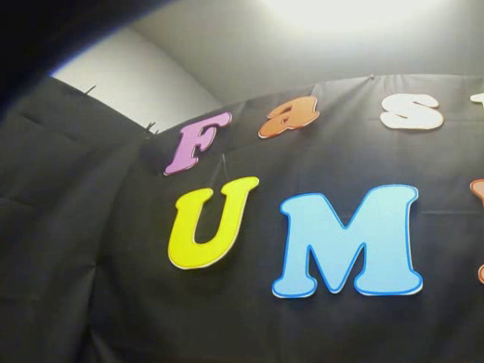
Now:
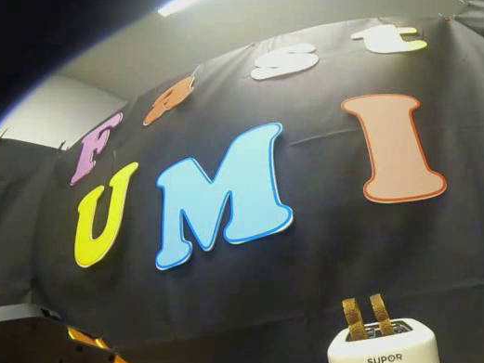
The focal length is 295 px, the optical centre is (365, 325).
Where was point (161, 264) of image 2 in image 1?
[279, 291]
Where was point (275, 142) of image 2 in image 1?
[411, 207]
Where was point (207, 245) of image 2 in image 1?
[335, 288]
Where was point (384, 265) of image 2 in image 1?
[480, 336]
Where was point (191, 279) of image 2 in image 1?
[310, 315]
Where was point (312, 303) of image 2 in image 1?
[419, 358]
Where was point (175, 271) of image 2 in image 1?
[292, 302]
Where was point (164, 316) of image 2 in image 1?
[271, 339]
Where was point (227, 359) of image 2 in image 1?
out of view
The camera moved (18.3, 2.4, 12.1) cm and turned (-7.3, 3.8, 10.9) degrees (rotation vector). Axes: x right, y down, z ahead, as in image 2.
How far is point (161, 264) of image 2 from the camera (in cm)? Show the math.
Match in image 1: (279, 291)
Lens distortion: too large to triangulate
Depth by eye ~ 54.0 cm
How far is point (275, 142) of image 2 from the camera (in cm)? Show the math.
Match in image 1: (411, 207)
Lens distortion: too large to triangulate
Depth by eye ~ 48.7 cm
